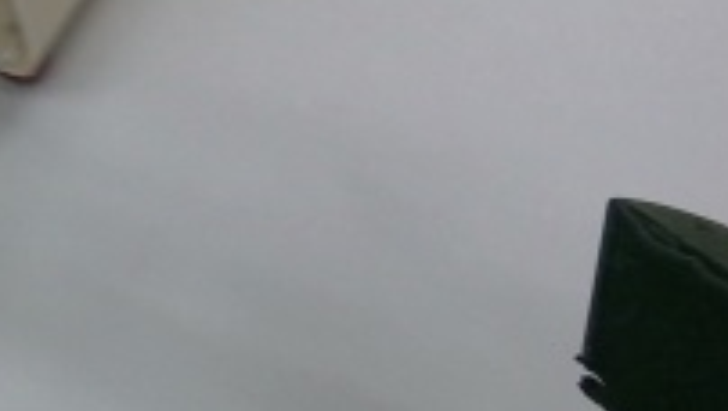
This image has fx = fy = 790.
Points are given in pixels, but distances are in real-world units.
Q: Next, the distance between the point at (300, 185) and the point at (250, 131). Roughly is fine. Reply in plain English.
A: That's roughly 22mm.
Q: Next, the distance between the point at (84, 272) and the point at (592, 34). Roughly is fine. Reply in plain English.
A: That's roughly 158mm.
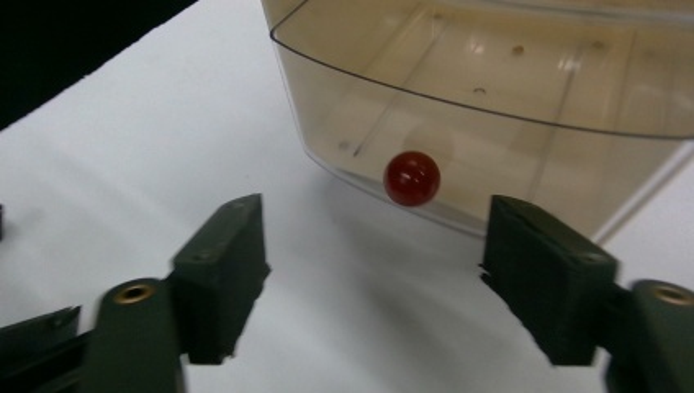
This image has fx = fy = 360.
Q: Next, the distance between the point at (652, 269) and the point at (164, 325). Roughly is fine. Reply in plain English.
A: That's roughly 172mm.
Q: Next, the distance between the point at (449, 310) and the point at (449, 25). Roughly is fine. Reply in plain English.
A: That's roughly 192mm.
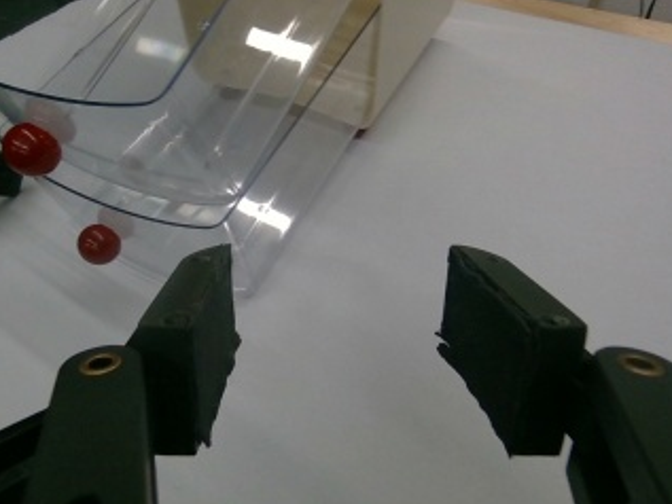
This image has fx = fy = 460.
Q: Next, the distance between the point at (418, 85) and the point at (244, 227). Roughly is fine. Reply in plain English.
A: That's roughly 166mm.
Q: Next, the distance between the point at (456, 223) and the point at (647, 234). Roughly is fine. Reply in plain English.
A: That's roughly 91mm.
